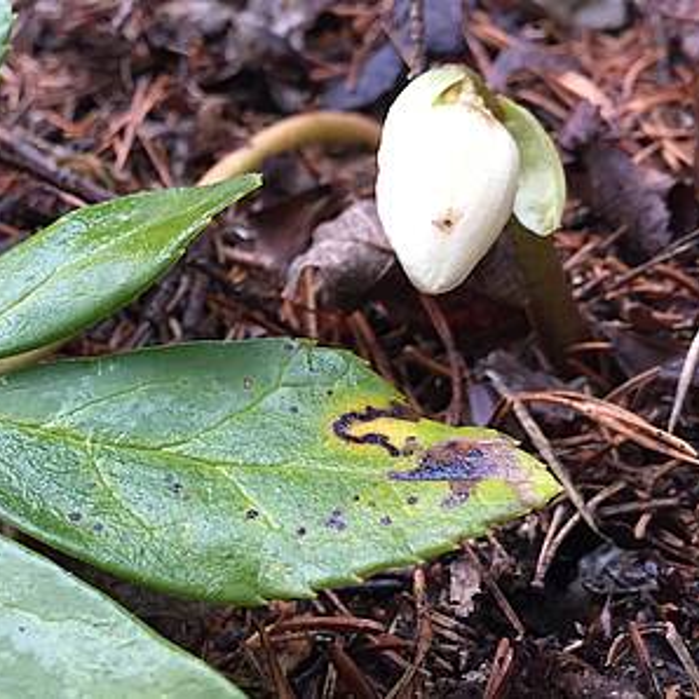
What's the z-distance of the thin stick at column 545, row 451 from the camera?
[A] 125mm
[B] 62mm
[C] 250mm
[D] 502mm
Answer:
[C]
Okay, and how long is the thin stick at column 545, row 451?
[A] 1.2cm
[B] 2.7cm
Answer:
[B]
